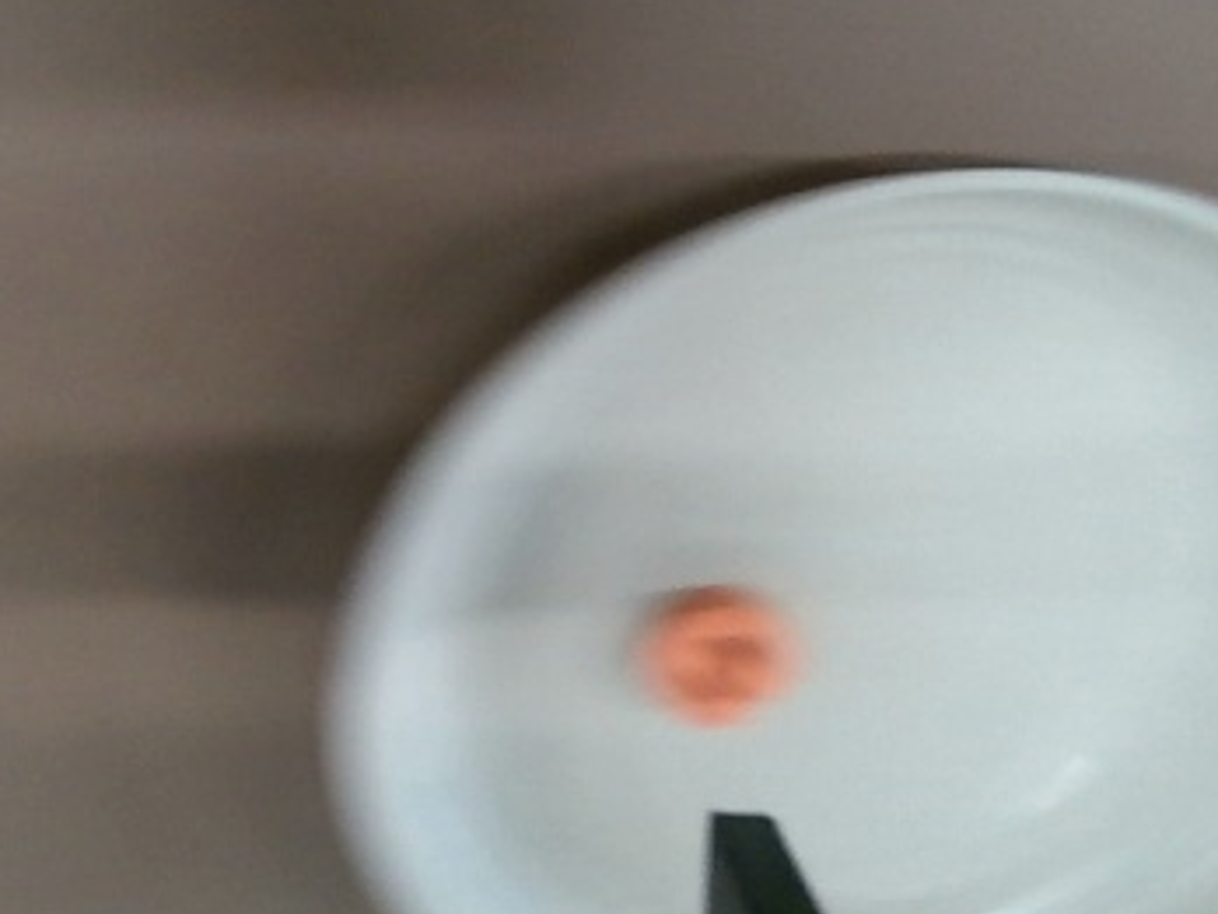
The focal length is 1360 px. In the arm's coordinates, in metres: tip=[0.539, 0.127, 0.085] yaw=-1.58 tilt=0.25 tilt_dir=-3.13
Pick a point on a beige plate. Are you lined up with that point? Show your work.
Beige plate: pixel (1121, 386)
Where the gripper would land: (360, 508)
Offset right in the image ≈ 0.134 m
Offset up in the image ≈ 0.023 m
Image right, in the arm's axes = (cos(yaw), sin(yaw)) = (cos(-1.58), sin(-1.58)) = (-0.009, -1.000)
Image up, in the arm's axes = (-sin(yaw), cos(yaw)) = (1.000, -0.009)
Move = offset right * image right + offset up * image up = 0.134 * (-0.009, -1.000) + 0.023 * (1.000, -0.009) = (0.022, -0.134) m
Target = tip + move = (0.539, 0.127) + (0.022, -0.134) = (0.561, -0.007) m
Length of the move = sqrt(0.022^2 + (-0.134)^2) = 0.136 m
Lined up (within 0.02 m)? 0.136 >= 0.02, so no
